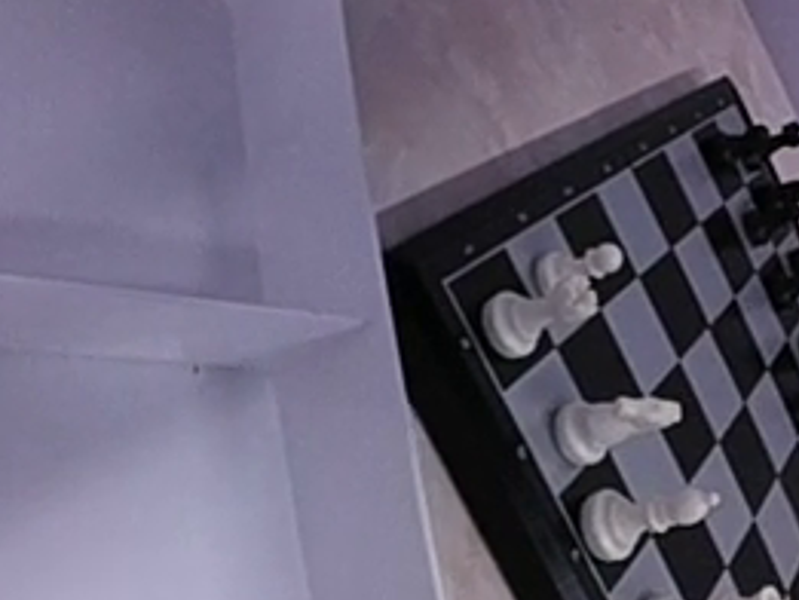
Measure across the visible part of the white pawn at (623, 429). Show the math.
Real span ≈ 3.0 cm
Edges: (555, 434), (668, 427)
Span in the image = √((668 - 555)² + (434 - 427)²) = 113 px
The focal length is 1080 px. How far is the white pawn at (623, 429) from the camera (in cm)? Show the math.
Distance from the camera = focal length · real span / span in the image = 1080 · 3.0 / 113 = 28.7 cm
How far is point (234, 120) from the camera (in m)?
0.254
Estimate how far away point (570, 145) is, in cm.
38.3
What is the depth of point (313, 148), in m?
0.239
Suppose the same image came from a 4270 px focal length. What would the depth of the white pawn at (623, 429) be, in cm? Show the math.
Distance from the camera = focal length · real span / span in the image = 4270 · 3.0 / 113 = 113.4 cm
